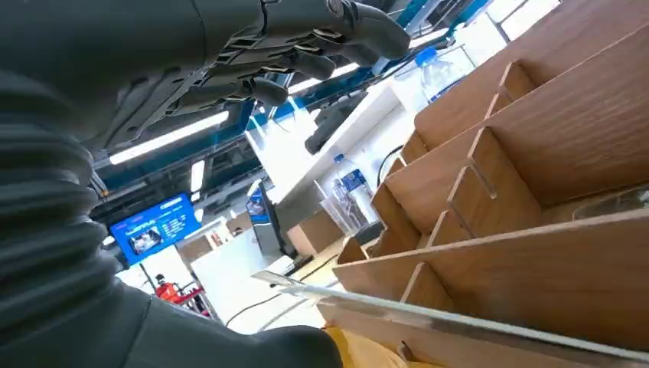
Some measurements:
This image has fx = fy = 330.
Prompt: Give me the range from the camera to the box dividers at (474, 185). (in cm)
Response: 14.8 cm.

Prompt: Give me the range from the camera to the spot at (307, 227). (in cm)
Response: 117.6 cm.

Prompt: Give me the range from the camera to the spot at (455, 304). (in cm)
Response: 13.0 cm.

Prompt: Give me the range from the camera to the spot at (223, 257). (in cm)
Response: 156.4 cm.

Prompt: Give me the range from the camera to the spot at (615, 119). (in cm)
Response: 11.9 cm.

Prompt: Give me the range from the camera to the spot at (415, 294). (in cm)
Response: 12.7 cm.

